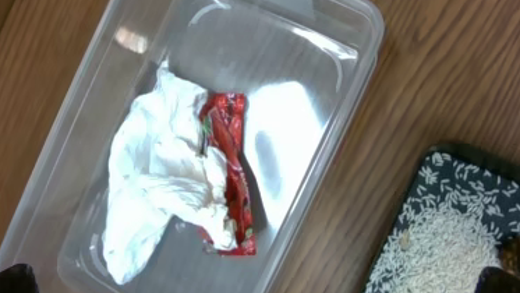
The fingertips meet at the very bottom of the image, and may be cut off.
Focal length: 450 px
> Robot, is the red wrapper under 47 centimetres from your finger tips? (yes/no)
Yes
